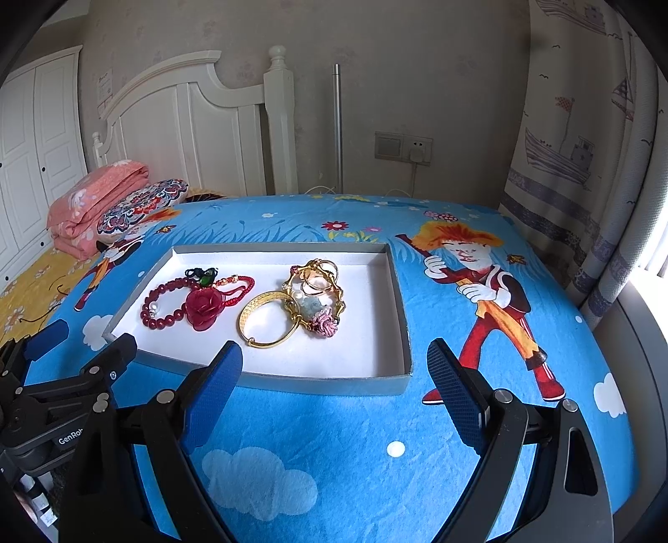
Q: How far from the camera would you say the spot at pixel <447, 304> is (cm)?
A: Roughly 25.6 centimetres
Q: Is it the spot at pixel <400, 70> or the spot at pixel <275, 104> that's farther from the camera?
A: The spot at pixel <275, 104>
Q: Need depth of the spot at pixel <407, 455> from the camera. Answer in cm.
A: Roughly 14.0 centimetres
Q: Which is the closer of the two, the spot at pixel <384, 186> or the spot at pixel <383, 241>?
A: The spot at pixel <383, 241>
